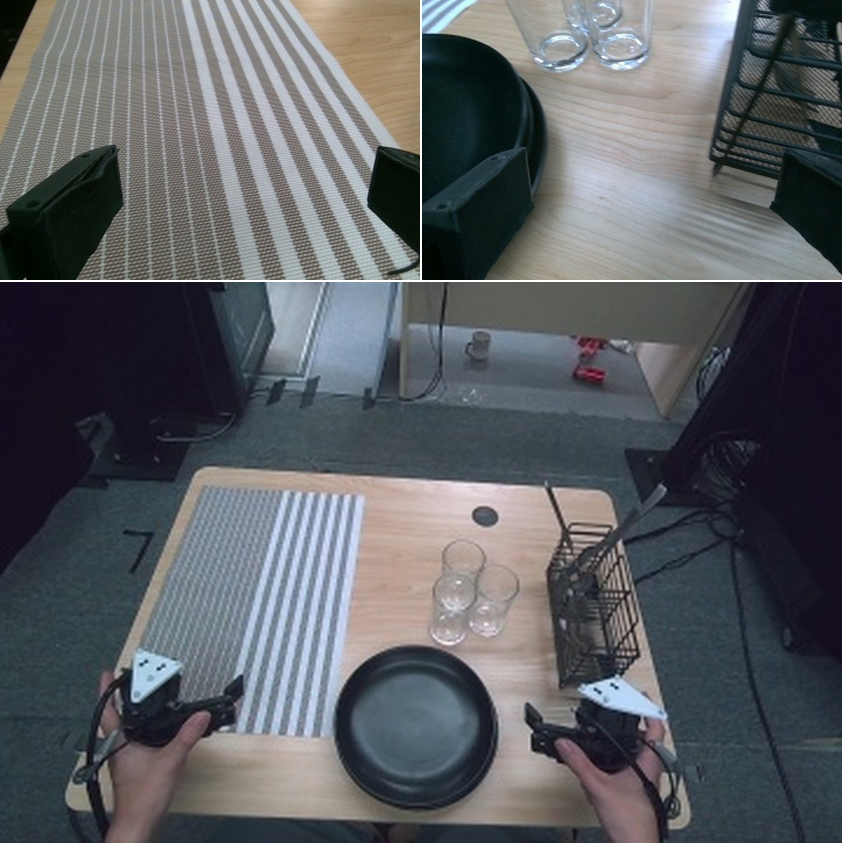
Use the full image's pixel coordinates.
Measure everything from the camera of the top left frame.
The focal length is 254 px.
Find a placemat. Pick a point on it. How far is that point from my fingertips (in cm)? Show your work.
Where the fingertips would meet: at (242, 156), depth: about 11.4 cm
Placemat: at (226, 130), depth: about 20.4 cm
Ahead = object depth - fingertip depth = 20.4 - 11.4 = 9.0 cm
Right of the fingertips: about -0.6 cm
Down from the fingertips: about -1.5 cm
Total distance = sqrt(ahead^2 + right^2 + down^2) = sqrt(9.0^2 + (-0.6)^2 + (-1.5)^2) = 9.1 cm
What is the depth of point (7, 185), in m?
0.162
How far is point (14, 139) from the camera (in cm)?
18.4
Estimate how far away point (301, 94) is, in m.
0.237
